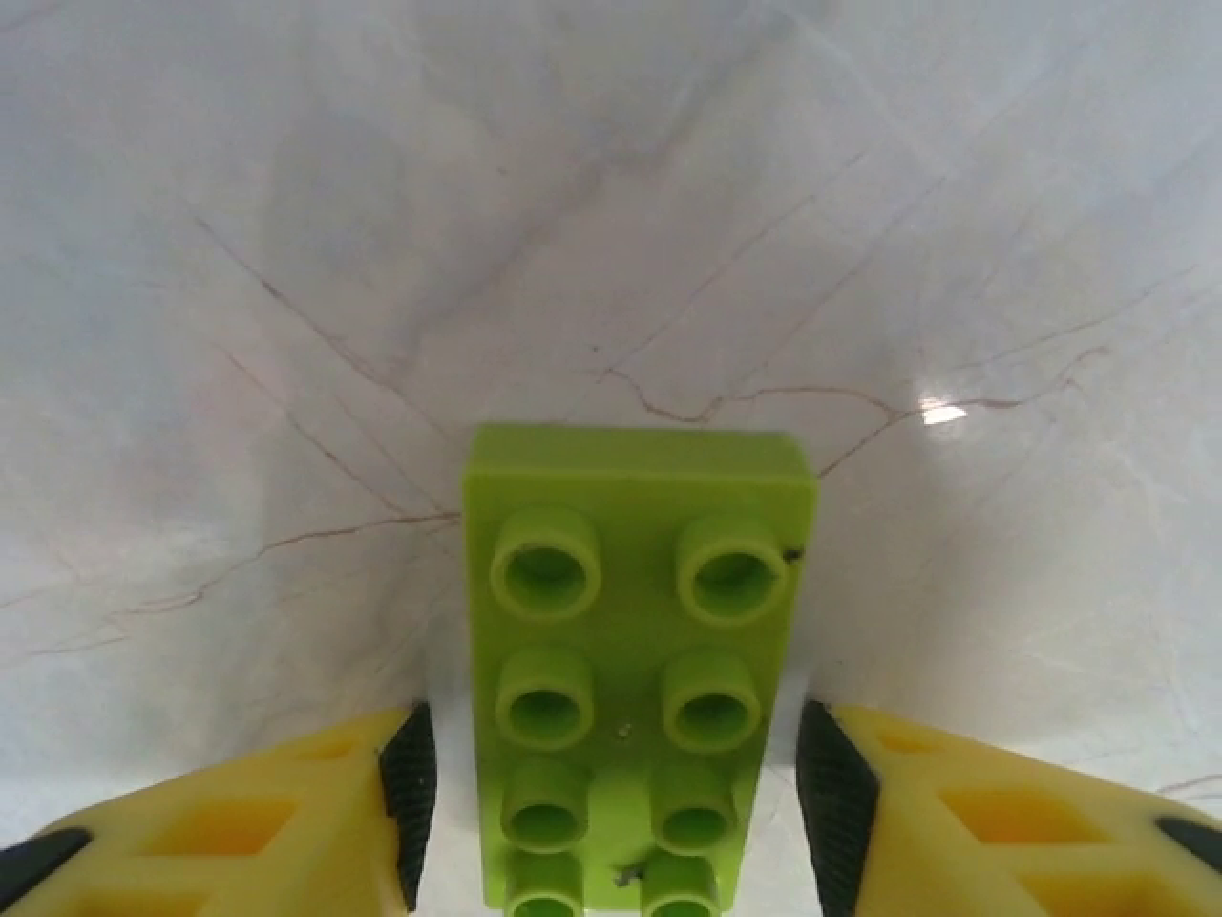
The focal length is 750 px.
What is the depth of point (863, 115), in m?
0.061
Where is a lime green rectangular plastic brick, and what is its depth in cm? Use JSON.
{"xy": [634, 554], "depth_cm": 6.9}
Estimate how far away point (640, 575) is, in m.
0.070
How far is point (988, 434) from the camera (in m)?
0.074
